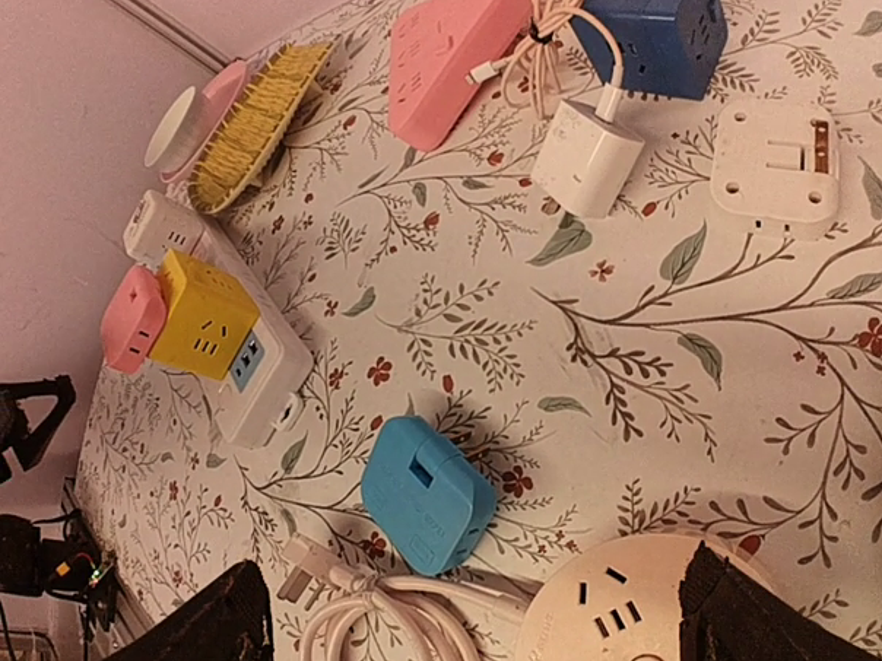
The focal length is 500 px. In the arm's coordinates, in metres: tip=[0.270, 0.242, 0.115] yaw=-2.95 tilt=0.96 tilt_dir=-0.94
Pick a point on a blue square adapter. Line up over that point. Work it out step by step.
Blue square adapter: at (424, 491)
Spot straight below the gripper: (597, 563)
Error right in the picture ≈ -0.075 m
Error up in the picture ≈ 0.033 m
Picture right, in the arm's axes = (cos(yaw), sin(yaw)) = (cos(-2.95), sin(-2.95)) = (-0.982, -0.190)
Picture up, in the arm's axes = (-sin(yaw), cos(yaw)) = (0.190, -0.982)
Move = error right × picture right + error up × picture up = -0.075 × (-0.982, -0.190) + 0.033 × (0.190, -0.982) = (0.080, -0.018) m
Goal = tip + move = (0.270, 0.242) + (0.080, -0.018) = (0.350, 0.224) m
Distance to move = √(0.080² + (-0.018)²) = 0.082 m
Lined up before moving (within 0.02 m)? 0.082 ≥ 0.02, so no
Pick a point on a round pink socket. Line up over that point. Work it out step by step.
Round pink socket: at (643, 634)
Spot straight below the gripper: (597, 563)
Error right in the picture ≈ 0.015 m
Error up in the picture ≈ -0.025 m
Picture right, in the arm's axes = (cos(yaw), sin(yaw)) = (cos(-2.95), sin(-2.95)) = (-0.982, -0.190)
Picture up, in the arm's axes = (-sin(yaw), cos(yaw)) = (0.190, -0.982)
Move = error right × picture right + error up × picture up = 0.015 × (-0.982, -0.190) + (-0.025) × (0.190, -0.982) = (-0.019, 0.022) m
Goal = tip + move = (0.270, 0.242) + (-0.019, 0.022) = (0.251, 0.264) m
Distance to move = √((-0.019)² + 0.022²) = 0.029 m
Lined up before moving (within 0.02 m)? 0.029 ≥ 0.02, so no
